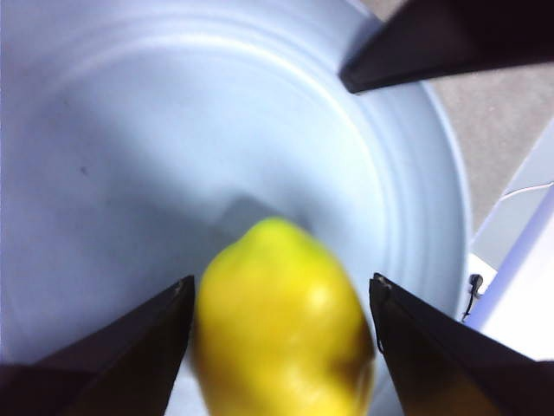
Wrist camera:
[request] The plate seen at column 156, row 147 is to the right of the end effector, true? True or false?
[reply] False
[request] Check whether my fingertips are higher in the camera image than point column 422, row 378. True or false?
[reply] True
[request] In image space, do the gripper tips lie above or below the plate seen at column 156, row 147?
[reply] Below
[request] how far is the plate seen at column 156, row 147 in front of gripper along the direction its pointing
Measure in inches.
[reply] Roughly 2.3 inches
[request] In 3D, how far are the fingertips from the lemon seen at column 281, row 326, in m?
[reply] Roughly 0.025 meters
